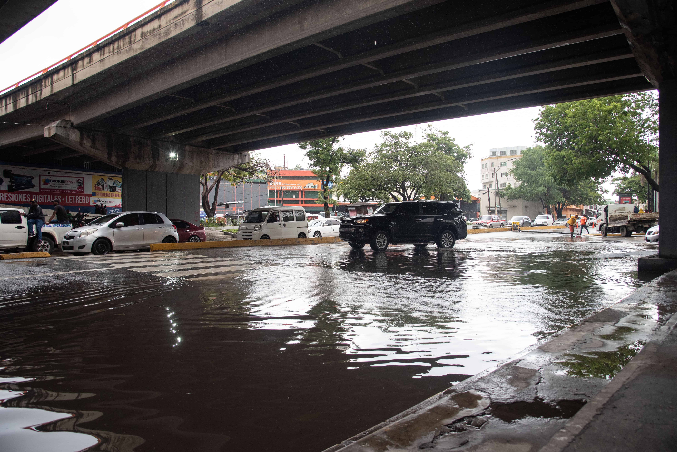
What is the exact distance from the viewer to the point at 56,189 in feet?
91.4

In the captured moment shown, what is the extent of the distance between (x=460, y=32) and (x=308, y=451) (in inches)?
402

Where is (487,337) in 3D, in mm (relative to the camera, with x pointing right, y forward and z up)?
(1530, 4523, -1144)

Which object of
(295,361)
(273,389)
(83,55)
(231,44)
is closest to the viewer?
(273,389)

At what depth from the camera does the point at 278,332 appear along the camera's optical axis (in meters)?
4.79

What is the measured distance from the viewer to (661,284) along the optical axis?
22.2ft

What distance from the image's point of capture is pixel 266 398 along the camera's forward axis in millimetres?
3057

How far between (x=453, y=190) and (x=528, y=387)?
4401 cm

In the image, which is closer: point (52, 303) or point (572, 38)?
point (52, 303)

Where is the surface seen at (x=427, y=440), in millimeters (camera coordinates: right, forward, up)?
(438, 2180, -1057)

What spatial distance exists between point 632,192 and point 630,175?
22.8 ft

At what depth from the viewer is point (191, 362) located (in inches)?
150

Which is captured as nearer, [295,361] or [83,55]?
[295,361]

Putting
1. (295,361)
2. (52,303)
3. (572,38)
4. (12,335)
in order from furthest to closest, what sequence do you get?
(572,38) > (52,303) > (12,335) > (295,361)

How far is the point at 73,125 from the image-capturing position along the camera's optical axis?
1944 cm

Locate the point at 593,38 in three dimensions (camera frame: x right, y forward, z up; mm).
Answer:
(5935, 10297, 4368)

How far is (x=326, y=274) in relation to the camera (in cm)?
942

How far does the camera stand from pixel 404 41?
1114cm

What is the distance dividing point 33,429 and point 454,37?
10.8 meters

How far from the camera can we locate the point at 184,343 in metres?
4.38

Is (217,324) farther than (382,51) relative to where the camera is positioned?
No

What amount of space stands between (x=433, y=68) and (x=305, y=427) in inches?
459

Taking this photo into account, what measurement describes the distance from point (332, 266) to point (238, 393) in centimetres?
790
